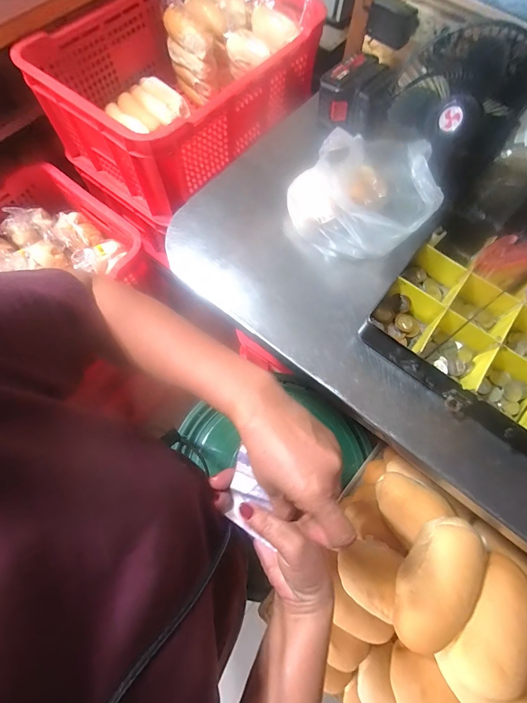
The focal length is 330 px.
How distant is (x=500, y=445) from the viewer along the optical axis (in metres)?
0.413

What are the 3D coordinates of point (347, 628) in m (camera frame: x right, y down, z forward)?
(0.122, 0.406, 0.479)

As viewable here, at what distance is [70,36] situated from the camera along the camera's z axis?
0.603 meters

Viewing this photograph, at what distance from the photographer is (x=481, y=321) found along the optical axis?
46.1 cm

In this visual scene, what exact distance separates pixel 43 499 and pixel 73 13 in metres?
0.835

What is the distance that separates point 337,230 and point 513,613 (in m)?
0.526

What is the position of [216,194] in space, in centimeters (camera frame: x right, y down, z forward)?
(-7.8, -25.8, 54.0)

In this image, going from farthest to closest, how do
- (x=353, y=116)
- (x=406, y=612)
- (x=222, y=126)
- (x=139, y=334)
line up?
(x=222, y=126) > (x=353, y=116) > (x=406, y=612) > (x=139, y=334)

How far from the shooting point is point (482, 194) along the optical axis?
0.456 meters

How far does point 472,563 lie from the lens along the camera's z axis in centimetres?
39.7

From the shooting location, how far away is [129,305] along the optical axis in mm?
297

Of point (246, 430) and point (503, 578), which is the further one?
point (503, 578)

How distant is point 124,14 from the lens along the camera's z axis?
63.8 cm

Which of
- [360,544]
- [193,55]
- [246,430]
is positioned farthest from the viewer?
[193,55]

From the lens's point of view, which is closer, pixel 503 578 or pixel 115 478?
pixel 115 478

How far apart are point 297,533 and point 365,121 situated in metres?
0.608

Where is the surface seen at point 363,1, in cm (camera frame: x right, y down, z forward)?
(17.0, -59.6, 55.8)

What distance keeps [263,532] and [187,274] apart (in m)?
0.362

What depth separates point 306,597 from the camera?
27.9cm

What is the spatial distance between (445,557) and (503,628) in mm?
92

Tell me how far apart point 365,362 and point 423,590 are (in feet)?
0.931

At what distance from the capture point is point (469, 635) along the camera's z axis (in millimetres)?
389

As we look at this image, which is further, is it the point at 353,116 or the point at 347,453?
the point at 347,453
